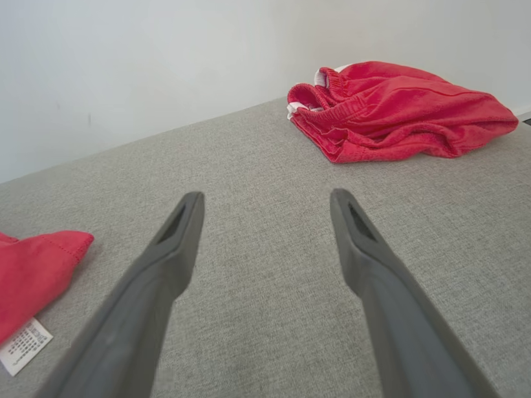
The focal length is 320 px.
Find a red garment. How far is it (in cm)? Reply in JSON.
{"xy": [401, 109], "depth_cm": 25.9}
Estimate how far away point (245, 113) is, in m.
0.415
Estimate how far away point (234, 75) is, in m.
0.552
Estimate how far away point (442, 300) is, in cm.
16.1
